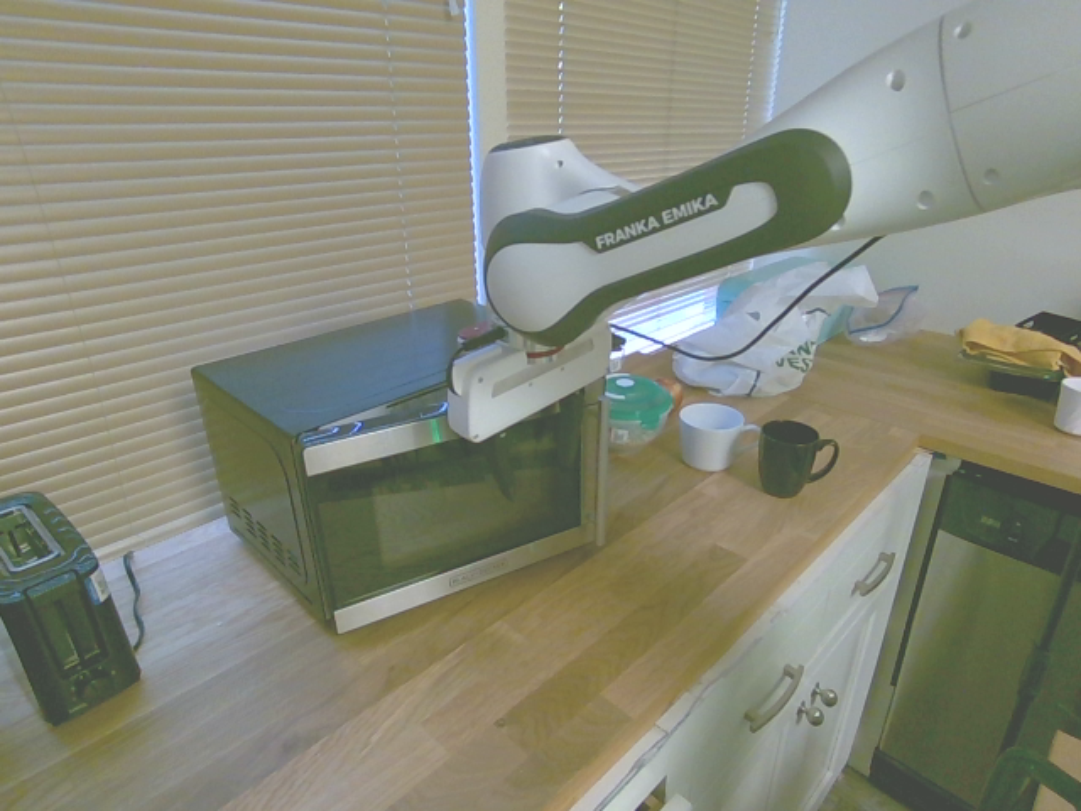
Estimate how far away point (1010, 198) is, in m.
0.365
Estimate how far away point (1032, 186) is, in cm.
35.3
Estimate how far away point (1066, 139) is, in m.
0.326
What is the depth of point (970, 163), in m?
0.349
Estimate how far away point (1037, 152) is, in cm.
33.4
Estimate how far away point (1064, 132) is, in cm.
32.4
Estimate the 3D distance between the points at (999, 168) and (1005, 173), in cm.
0.5
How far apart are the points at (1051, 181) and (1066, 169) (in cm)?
1.0
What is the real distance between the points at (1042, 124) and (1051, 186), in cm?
4.4
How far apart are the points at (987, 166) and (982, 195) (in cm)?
2.0
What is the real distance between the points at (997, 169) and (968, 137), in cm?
2.3
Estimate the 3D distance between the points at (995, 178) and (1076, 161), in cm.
3.3
